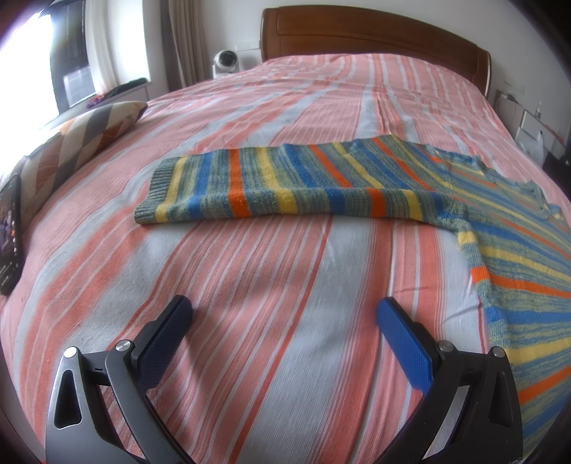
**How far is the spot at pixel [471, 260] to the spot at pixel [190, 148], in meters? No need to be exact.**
The distance is about 0.28 meters.

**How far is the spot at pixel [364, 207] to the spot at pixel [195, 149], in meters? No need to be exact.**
The distance is about 0.18 meters.

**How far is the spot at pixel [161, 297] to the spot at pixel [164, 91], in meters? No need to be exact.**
The distance is about 2.20 meters.

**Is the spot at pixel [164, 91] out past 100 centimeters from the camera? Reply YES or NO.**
YES

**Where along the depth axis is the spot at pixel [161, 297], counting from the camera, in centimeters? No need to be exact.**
Around 10 centimeters.

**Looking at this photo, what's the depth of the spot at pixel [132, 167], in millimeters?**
About 201 millimeters.

